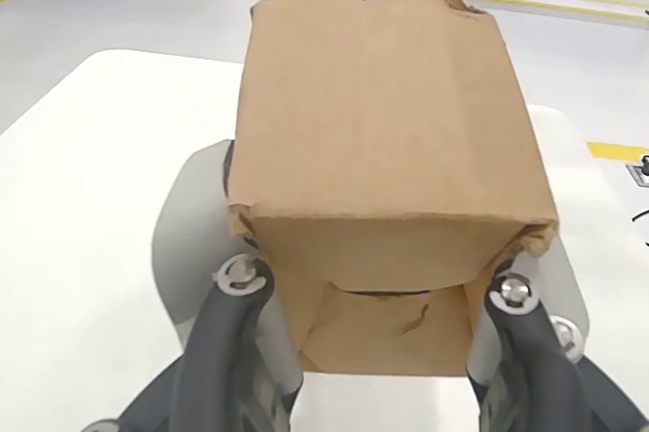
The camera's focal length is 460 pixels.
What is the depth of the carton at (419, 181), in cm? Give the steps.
Actual size ≈ 6.9 cm
Edges: (228, 181), (547, 181)
Size in the image = 547 - 228 = 319 px
Depth = focal length · actual size / size in the image = 460 · 6.9 / 319 = 9.9 cm
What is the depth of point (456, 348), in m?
0.12
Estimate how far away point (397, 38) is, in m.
0.12
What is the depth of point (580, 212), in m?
0.44
